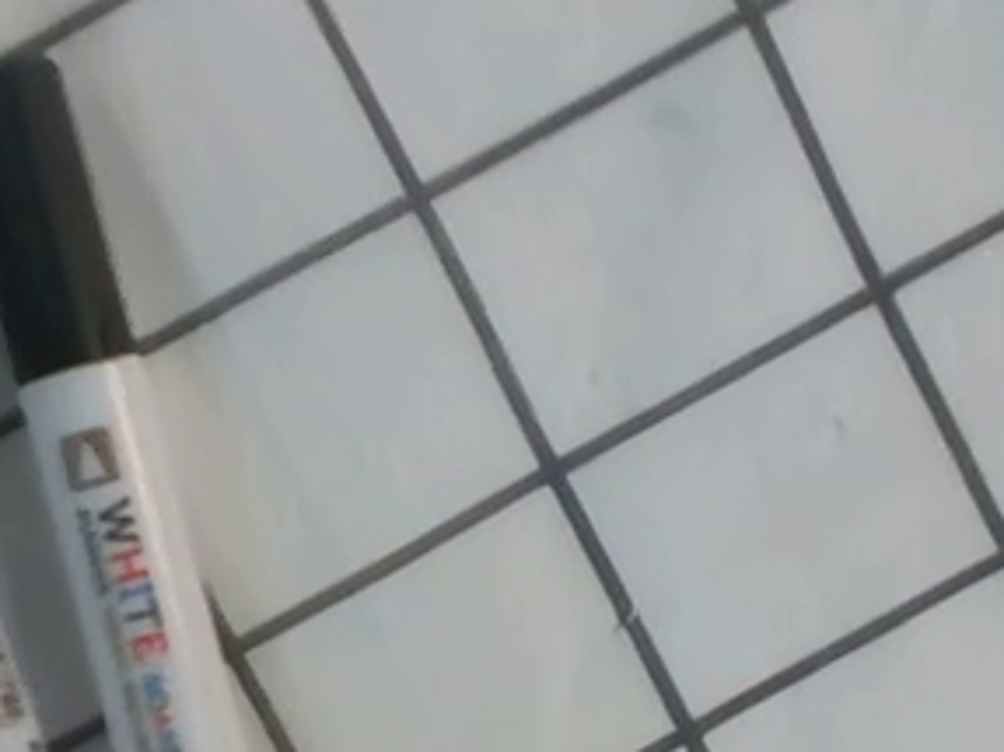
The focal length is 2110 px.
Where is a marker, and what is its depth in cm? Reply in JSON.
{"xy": [117, 533], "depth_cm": 25.4}
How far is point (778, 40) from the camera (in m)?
0.271
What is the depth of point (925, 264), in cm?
27.4
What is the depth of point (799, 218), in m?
0.272
